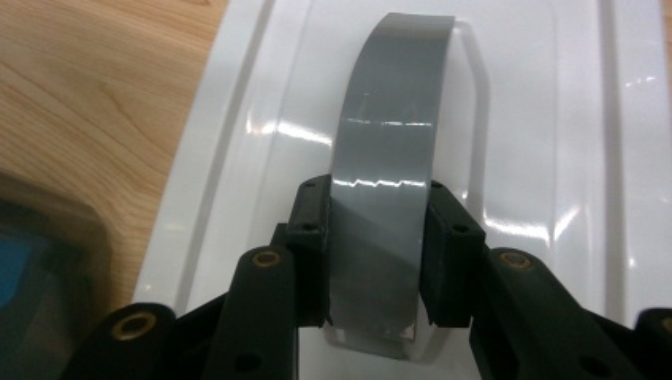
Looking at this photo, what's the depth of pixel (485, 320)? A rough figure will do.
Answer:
The depth is 3 in.
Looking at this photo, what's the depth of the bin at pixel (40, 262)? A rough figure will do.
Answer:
The depth is 5 in.
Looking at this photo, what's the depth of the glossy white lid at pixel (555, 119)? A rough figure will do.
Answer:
The depth is 4 in.
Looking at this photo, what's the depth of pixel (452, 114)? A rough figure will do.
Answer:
The depth is 5 in.
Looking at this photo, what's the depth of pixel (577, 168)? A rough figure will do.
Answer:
The depth is 4 in.
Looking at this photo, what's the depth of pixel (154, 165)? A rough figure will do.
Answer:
The depth is 6 in.
